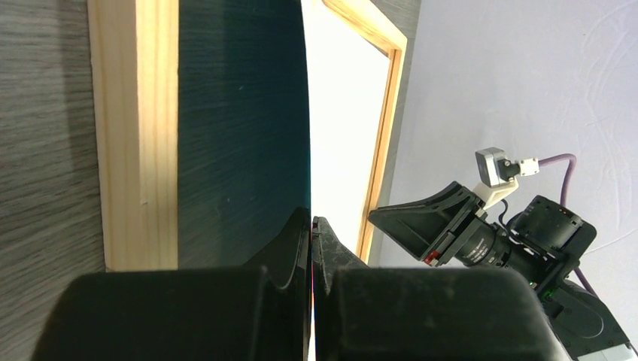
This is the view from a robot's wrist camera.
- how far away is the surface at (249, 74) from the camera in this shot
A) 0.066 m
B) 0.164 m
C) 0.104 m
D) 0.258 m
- B
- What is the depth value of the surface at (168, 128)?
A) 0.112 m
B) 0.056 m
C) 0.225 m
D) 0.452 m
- A
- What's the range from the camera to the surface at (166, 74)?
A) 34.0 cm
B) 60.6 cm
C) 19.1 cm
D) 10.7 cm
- D
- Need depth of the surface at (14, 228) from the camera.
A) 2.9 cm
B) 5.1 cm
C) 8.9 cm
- C
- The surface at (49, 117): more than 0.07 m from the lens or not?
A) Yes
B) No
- A
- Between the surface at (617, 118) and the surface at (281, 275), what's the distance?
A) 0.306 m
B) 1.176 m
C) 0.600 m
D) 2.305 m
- C
